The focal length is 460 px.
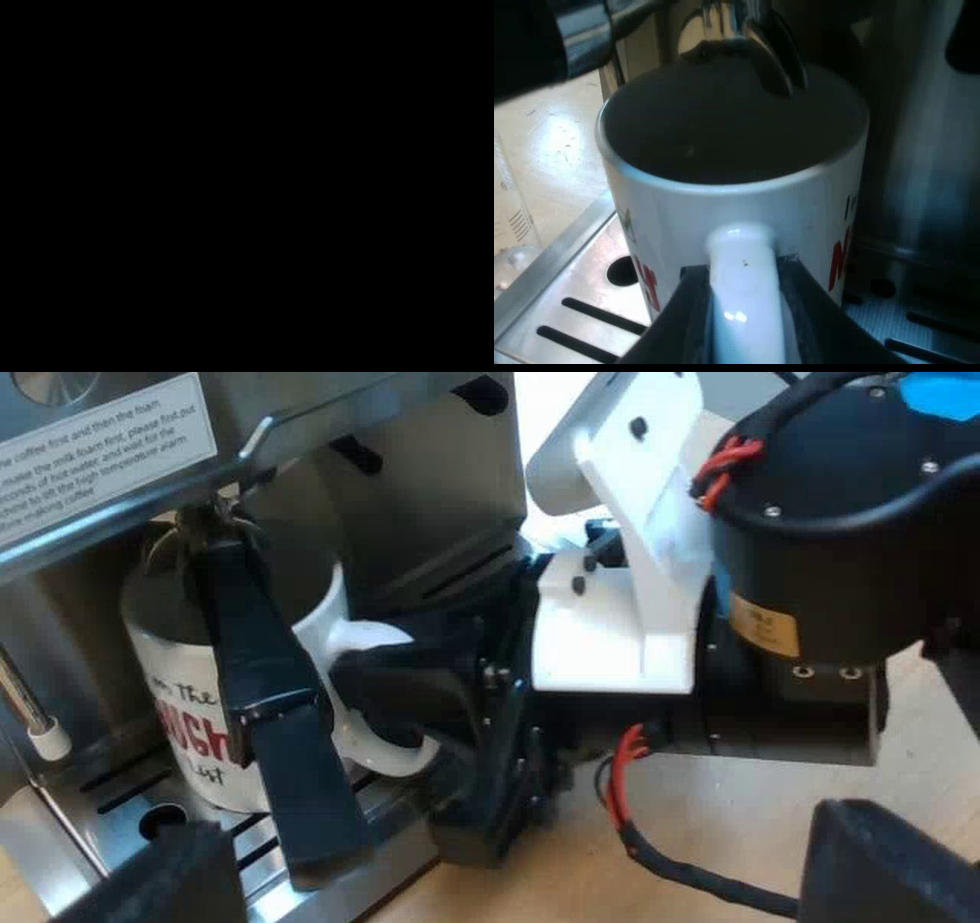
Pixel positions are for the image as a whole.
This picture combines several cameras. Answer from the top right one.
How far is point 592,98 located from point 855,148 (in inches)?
15.36

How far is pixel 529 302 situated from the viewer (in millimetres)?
208

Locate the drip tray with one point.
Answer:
(578, 265)

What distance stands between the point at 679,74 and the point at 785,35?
1.71 inches

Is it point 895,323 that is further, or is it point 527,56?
point 895,323

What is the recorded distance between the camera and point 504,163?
0.845 ft

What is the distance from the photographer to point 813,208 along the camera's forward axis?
0.13 metres

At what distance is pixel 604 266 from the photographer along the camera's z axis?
0.22 metres

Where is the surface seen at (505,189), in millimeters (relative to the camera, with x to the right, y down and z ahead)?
(-135, 0, 267)

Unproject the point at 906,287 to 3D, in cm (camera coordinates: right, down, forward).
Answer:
(7.2, 4.3, 20.5)

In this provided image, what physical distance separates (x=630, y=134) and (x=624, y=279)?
9.2cm

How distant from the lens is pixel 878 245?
8.60 inches

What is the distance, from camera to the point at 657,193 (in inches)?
4.74

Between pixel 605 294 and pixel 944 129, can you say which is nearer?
pixel 944 129

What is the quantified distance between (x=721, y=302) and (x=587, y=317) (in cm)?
12.1

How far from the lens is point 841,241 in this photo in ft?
0.52

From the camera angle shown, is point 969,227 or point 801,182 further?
point 969,227

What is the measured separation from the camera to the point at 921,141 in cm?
17.7
